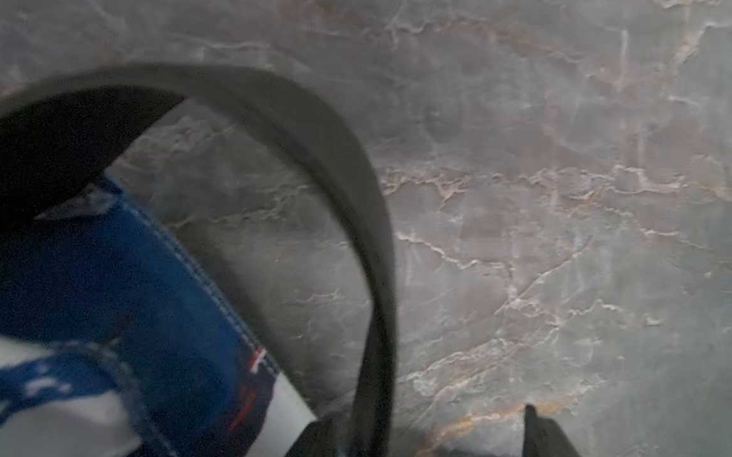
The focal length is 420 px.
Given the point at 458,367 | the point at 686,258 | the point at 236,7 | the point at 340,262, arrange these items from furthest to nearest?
the point at 686,258 → the point at 458,367 → the point at 340,262 → the point at 236,7

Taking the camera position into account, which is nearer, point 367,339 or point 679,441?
point 367,339

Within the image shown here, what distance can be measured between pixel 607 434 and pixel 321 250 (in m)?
0.17

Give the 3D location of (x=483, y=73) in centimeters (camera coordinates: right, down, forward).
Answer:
(4.3, -5.3, 14.8)

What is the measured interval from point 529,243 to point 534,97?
54 millimetres

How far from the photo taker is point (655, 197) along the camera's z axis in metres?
0.18

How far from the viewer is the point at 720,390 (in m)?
0.22

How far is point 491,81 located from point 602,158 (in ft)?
0.21

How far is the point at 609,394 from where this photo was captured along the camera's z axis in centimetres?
19.4

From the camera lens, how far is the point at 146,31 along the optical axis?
0.12m

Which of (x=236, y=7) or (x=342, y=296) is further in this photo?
(x=342, y=296)

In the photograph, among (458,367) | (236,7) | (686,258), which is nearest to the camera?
(236,7)

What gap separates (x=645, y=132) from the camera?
0.574ft

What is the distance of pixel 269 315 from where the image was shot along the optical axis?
141 mm

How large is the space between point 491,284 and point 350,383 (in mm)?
64

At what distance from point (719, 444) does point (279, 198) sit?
281mm

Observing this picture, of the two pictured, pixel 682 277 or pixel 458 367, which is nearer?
pixel 458 367

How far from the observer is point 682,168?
185mm

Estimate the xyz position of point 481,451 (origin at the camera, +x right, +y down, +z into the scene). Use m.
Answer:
(0.050, 0.088, 0.177)

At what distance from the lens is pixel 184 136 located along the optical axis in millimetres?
125

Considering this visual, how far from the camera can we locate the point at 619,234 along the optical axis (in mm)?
180

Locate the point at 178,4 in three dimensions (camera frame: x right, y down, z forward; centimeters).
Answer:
(-4.9, -5.6, 11.9)

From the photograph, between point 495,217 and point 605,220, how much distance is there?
0.191 ft
